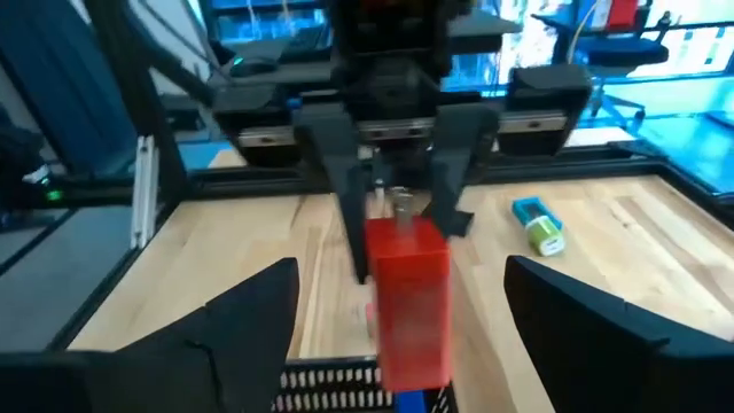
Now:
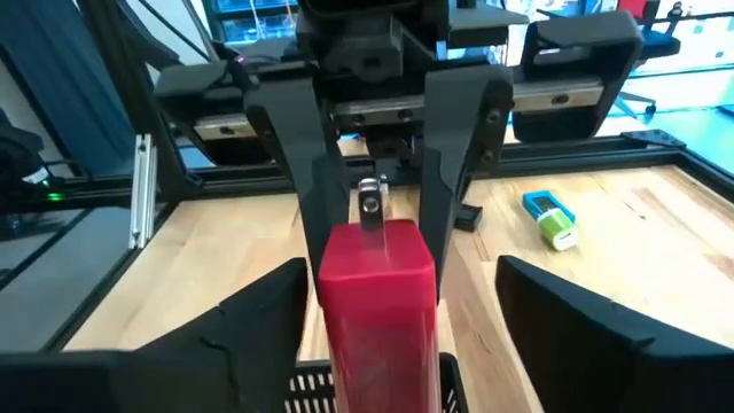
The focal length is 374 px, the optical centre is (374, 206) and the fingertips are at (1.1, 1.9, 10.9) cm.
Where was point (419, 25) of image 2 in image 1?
[430, 65]
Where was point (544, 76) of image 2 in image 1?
[522, 107]
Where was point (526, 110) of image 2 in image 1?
[509, 132]
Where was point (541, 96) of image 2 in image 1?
[520, 122]
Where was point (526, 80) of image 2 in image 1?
[509, 110]
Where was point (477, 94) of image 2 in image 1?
[475, 123]
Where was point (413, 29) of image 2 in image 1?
[426, 69]
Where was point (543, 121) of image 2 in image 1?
[521, 139]
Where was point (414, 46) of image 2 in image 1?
[426, 81]
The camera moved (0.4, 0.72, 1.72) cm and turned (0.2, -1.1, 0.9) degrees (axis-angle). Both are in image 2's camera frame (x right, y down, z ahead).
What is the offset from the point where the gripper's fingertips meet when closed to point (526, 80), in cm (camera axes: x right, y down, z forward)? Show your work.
Match in image 1: (509, 110)
Lens distortion: small
With the camera's turn undone = (509, 110) rotated by (-0.2, 1.1, -0.9) degrees = (516, 109)
Disparity in y = 109 - 80 = 29 px
Pixels from centre = 109 - 206 = -97 px
Depth = (focal length * move down - pixels from centre * move ahead) / disparity = (374 * 0.72 - (-97) * 1.72) / 29 = (269.28 - (-166.84)) / 29 = 436.12 / 29 = 15.0 cm
Right of the camera = (x - centre x) * depth / focal length = (526 - 374) * 15.0 / 374 = 6.1 cm
Down from the camera = (y - centre y) * depth / focal length = (80 - 206) * 15.0 / 374 = -5.1 cm
From the fingertips = (right, down, depth) - fingertips = (6.1, -5.1, 15.0) - (1.1, 1.9, 10.9) = (5.0, -7.0, 4.1) cm
Between the fingers? no
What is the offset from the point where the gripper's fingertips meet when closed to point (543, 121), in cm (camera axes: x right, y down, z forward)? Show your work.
Match in image 1: (521, 139)
Lens distortion: small, but the point shifts too little to triangulate reliably
Depth by eye ≈ 15.8 cm
Right of the camera = (x - centre x) * depth / focal length = (543 - 374) * 15.8 / 374 = 7.1 cm
Down from the camera = (y - centre y) * depth / focal length = (121 - 206) * 15.8 / 374 = -3.6 cm
From the fingertips = (right, down, depth) - fingertips = (7.1, -3.6, 15.8) - (1.1, 1.9, 10.9) = (6.0, -5.5, 4.9) cm
Between the fingers? no
